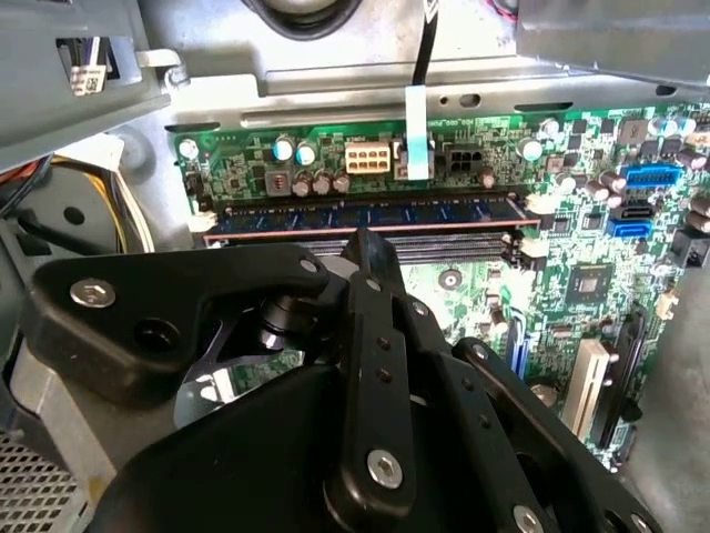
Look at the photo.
Question: How far off is the ram at (366, 212) from whoever took this picture, in cm? Don't use digits.
Answer: nineteen centimetres

Question: How far off is pixel (647, 120) from whoever took this picture, in cm? Don't use digits.
Answer: eighteen centimetres

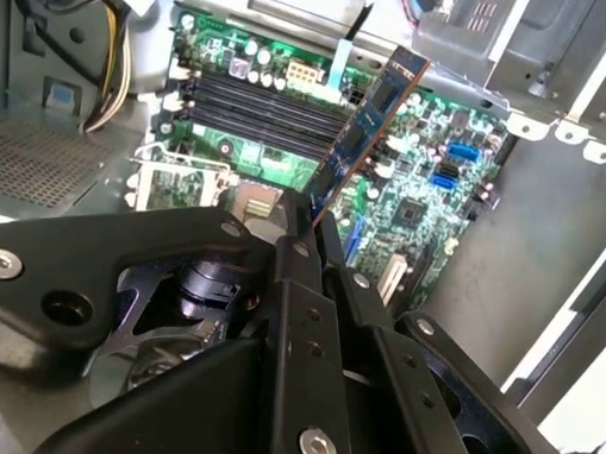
Question: How far off is pixel (312, 225) from whoever took this picture, in cm? Don't use digits.
Answer: fifteen centimetres

Question: How far off is pixel (29, 89) from whoever took this picture, in cm? Don't use digits.
Answer: thirty-two centimetres

